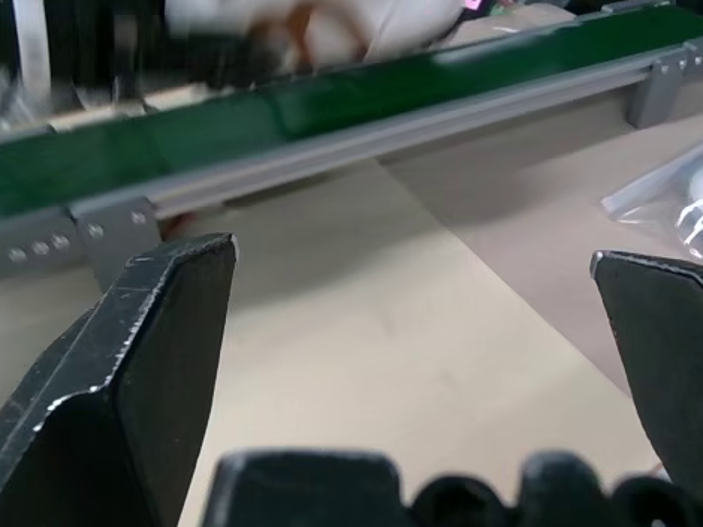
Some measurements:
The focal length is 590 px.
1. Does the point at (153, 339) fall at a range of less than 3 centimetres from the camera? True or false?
false
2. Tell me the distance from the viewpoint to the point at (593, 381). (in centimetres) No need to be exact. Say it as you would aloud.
thirty centimetres
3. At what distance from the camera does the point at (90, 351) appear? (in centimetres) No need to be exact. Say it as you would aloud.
six centimetres
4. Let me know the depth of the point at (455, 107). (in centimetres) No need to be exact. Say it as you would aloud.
thirty-nine centimetres
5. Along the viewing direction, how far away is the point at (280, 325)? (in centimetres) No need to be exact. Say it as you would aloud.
thirty-four centimetres
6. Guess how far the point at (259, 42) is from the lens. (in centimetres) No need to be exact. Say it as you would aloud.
thirty-two centimetres
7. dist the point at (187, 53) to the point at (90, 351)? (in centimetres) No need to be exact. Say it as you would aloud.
twenty-seven centimetres
